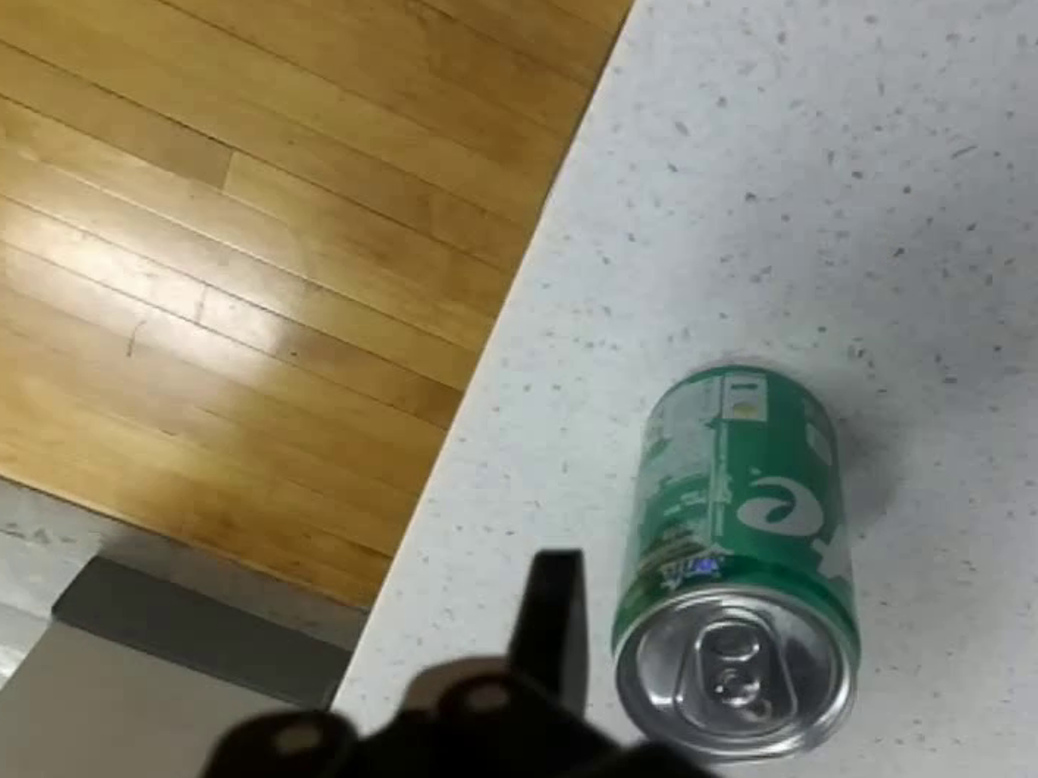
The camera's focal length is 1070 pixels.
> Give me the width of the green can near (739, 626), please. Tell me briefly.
About 5.2 cm.
